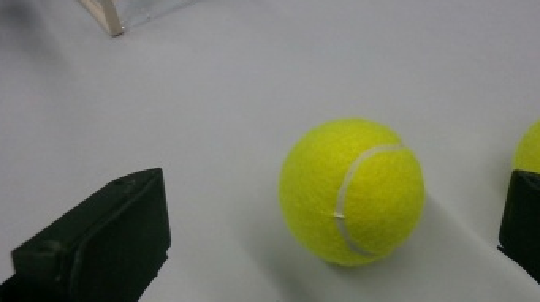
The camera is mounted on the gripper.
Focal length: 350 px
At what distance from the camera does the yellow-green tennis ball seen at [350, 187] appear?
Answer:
13.1 centimetres
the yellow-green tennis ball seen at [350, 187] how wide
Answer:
6.0 centimetres
